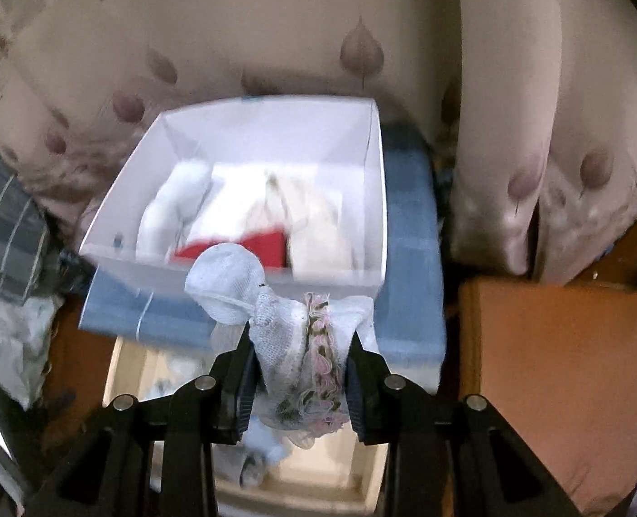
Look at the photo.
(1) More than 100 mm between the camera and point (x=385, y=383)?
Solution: nope
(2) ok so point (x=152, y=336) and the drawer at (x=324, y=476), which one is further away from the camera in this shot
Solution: the drawer at (x=324, y=476)
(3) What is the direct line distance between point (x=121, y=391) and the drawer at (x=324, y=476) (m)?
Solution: roughly 0.343 m
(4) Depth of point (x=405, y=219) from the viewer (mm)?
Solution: roughly 325 mm
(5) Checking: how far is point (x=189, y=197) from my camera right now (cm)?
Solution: roughly 32.0 cm
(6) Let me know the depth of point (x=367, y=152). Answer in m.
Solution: roughly 0.312 m
